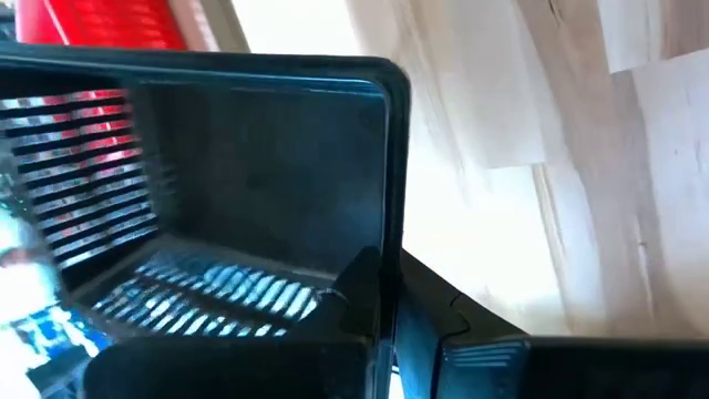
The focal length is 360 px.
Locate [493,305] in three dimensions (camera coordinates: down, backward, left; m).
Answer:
(0.095, -0.330, -0.126)

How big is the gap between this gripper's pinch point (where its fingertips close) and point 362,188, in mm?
42

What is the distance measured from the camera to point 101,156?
16.8 centimetres

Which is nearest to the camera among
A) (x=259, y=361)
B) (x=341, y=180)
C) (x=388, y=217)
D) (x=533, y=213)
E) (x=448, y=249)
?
(x=259, y=361)

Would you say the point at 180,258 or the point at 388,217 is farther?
the point at 180,258

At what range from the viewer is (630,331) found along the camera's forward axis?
25.7 cm

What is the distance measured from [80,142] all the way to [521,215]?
0.282m

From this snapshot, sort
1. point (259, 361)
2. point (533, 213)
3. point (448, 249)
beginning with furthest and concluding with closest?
point (448, 249), point (533, 213), point (259, 361)

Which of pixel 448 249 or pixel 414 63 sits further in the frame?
pixel 448 249

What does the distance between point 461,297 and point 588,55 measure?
0.691ft

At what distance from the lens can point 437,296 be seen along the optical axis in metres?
0.073

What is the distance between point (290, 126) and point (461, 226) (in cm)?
21.9

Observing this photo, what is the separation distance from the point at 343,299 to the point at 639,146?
0.748ft

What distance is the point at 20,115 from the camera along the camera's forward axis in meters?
0.146

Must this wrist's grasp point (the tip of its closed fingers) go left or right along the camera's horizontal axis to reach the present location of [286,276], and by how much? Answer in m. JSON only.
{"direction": "left", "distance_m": 0.043}

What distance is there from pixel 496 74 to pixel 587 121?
6.6 cm

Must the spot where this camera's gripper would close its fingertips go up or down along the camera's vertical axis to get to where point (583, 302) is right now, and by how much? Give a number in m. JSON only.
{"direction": "down", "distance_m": 0.057}

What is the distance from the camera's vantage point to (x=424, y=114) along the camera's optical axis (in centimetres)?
30.2

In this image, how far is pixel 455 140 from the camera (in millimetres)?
292

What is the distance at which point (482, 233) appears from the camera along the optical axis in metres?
0.309

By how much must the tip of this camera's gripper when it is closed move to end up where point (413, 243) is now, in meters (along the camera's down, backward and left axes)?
(0.022, -0.260, -0.048)

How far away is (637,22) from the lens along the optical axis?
192 millimetres

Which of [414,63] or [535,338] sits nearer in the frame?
[535,338]

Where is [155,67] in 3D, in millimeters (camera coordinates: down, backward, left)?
(-36, -94, 53)

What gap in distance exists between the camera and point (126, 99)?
16.8 centimetres

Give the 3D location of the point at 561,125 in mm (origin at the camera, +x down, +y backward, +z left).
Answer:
(-51, -236, -135)

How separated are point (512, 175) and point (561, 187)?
0.034 meters
